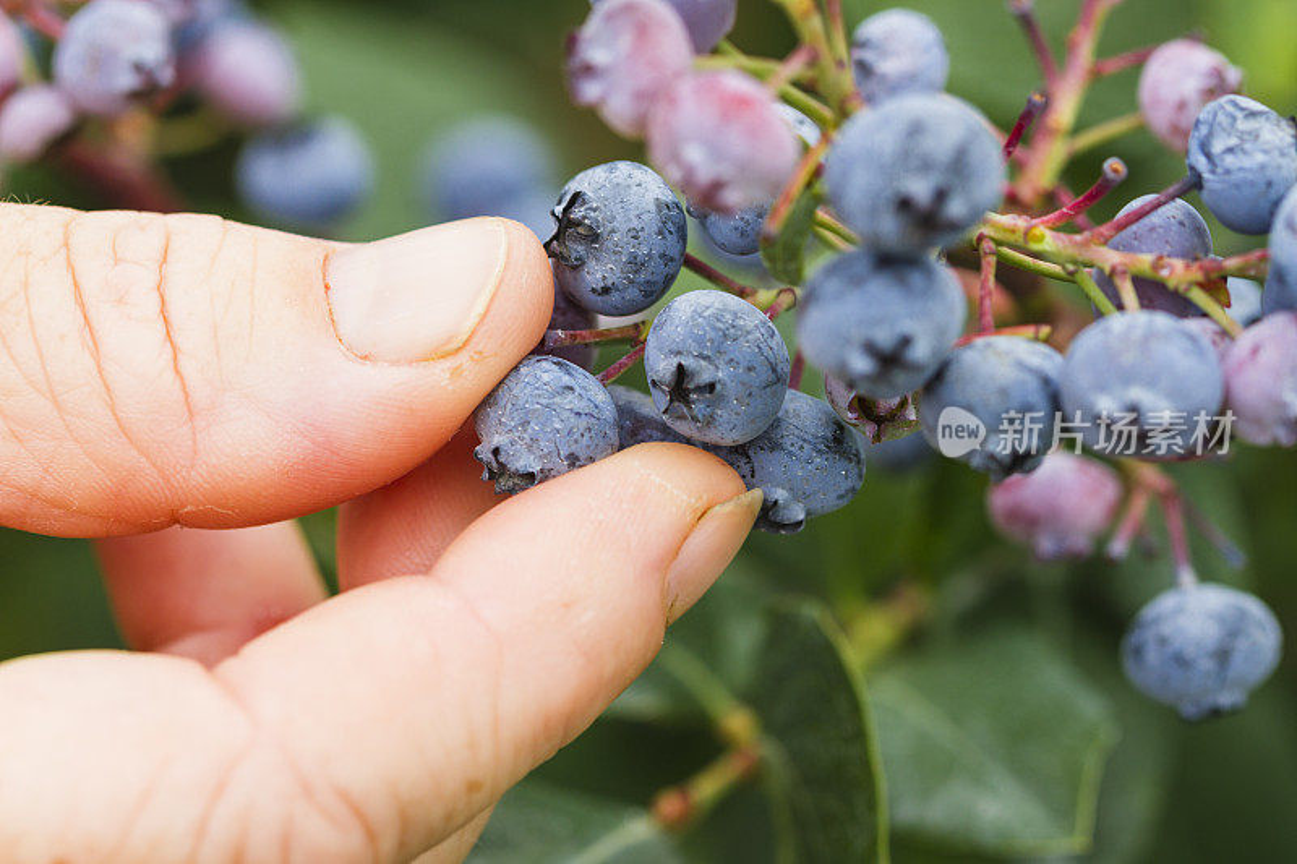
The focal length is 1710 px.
What distance separates the red stem at pixel (1140, 211) from the camera in inches?
Around 5.4 inches
Give me the width of the blueberry at pixel (915, 172), please. Give it in inches.
Around 0.5 inches
please estimate depth for the blueberry at pixel (915, 172)
Give it in inches.
Around 4.8 inches
For a two-finger grasp, how wide is the pink unripe berry at pixel (722, 141) in inches?
Around 0.4 inches
